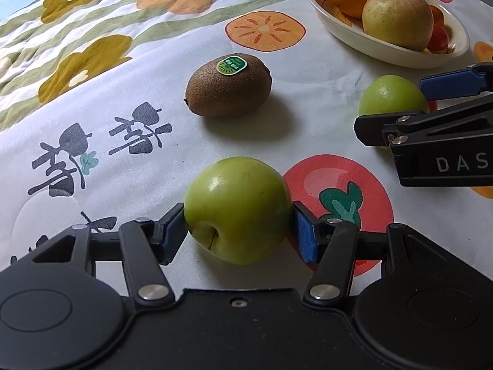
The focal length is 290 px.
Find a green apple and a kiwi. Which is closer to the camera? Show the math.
Green apple: pixel (239, 202), depth ≈ 11.7 cm
Kiwi: pixel (215, 95), depth ≈ 19.8 cm
Depths: 11.7 < 19.8
Closer to the camera: green apple
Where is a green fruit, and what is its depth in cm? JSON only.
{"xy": [390, 93], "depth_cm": 16.8}
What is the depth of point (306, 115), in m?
0.218
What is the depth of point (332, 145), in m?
0.200
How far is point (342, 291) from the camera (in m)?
0.061
